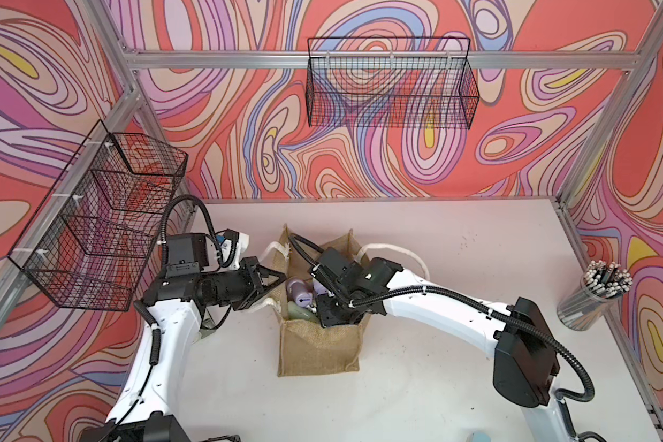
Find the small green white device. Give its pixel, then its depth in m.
(202, 333), 0.922 m
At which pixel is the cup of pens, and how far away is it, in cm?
(602, 285), 82.3 cm
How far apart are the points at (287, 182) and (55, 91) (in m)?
0.605
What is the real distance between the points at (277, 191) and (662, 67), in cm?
102.7
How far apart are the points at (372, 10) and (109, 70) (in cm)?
60.1
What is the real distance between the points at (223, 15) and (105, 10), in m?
0.236
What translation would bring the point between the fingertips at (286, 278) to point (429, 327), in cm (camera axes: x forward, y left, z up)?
-20.0, -25.1, -5.2
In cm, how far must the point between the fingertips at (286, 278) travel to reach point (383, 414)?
36.2
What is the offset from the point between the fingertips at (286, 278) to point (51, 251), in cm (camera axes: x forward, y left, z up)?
-11.8, 37.8, 5.7
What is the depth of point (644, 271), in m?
0.921
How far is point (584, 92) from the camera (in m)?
0.991
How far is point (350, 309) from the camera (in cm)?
62.3
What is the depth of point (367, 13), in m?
0.855
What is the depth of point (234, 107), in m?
1.023
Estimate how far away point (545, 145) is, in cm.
111.6
